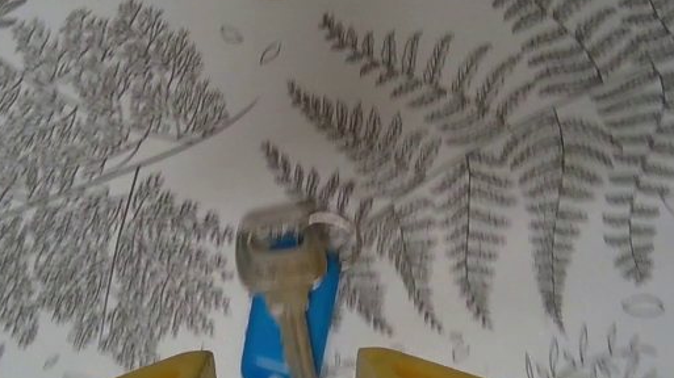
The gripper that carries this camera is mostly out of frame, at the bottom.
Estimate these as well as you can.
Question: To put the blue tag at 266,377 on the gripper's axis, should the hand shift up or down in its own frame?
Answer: down

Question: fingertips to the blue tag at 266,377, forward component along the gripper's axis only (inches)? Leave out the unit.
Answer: 1.5

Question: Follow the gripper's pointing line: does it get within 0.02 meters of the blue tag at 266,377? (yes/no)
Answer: No

